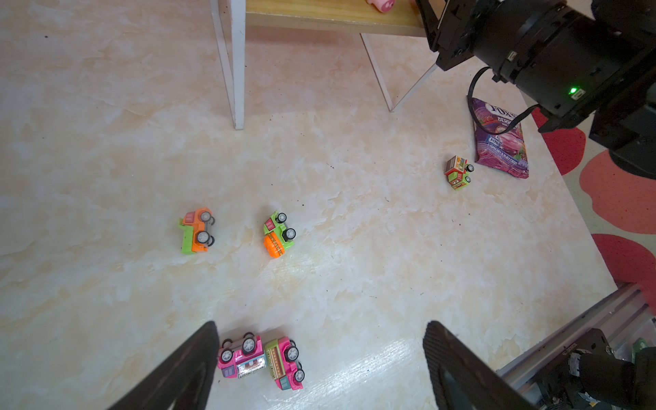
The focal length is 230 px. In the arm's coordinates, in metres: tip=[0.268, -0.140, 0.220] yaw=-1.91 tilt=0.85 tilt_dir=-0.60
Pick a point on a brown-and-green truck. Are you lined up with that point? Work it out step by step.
Brown-and-green truck: pixel (459, 173)
Where the gripper would land if it went straight down: (273, 303)
Gap right in the image ≈ 0.317 m
Gap up in the image ≈ 0.199 m
Image right, in the arm's axes = (cos(yaw), sin(yaw)) = (cos(-1.91), sin(-1.91)) = (-0.333, -0.943)
Image up, in the arm's axes = (-sin(yaw), cos(yaw)) = (0.943, -0.333)
Move = gap right · image right + gap up · image up = 0.317 · (-0.333, -0.943) + 0.199 · (0.943, -0.333) = (0.082, -0.365) m
Target = tip + move = (0.268, -0.140) + (0.082, -0.365) = (0.350, -0.505) m
Length of the move = √(0.082² + (-0.365)²) = 0.374 m
Lined up (within 0.02 m)? 0.374 ≥ 0.02, so no
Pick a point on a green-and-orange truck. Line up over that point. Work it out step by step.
Green-and-orange truck: pixel (278, 234)
Where the gripper would land if it went straight down: (273, 303)
Gap right in the image ≈ 0.001 m
Gap up in the image ≈ 0.077 m
Image right, in the arm's axes = (cos(yaw), sin(yaw)) = (cos(-1.91), sin(-1.91)) = (-0.333, -0.943)
Image up, in the arm's axes = (-sin(yaw), cos(yaw)) = (0.943, -0.333)
Move = gap right · image right + gap up · image up = 0.001 · (-0.333, -0.943) + 0.077 · (0.943, -0.333) = (0.072, -0.027) m
Target = tip + move = (0.268, -0.140) + (0.072, -0.027) = (0.340, -0.167) m
Length of the move = √(0.072² + (-0.027)²) = 0.077 m
Lined up already (within 0.02 m)? 0.077 ≥ 0.02, so no
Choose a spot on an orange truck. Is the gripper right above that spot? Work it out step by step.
Orange truck: pixel (196, 231)
Where the gripper would land if it went straight down: (273, 303)
Gap right in the image ≈ -0.092 m
Gap up in the image ≈ 0.074 m
Image right, in the arm's axes = (cos(yaw), sin(yaw)) = (cos(-1.91), sin(-1.91)) = (-0.333, -0.943)
Image up, in the arm's axes = (-sin(yaw), cos(yaw)) = (0.943, -0.333)
Move = gap right · image right + gap up · image up = -0.092 · (-0.333, -0.943) + 0.074 · (0.943, -0.333) = (0.100, 0.062) m
Target = tip + move = (0.268, -0.140) + (0.100, 0.062) = (0.368, -0.078) m
Length of the move = √(0.100² + 0.062²) = 0.118 m
Lined up (within 0.02 m)? 0.118 ≥ 0.02, so no
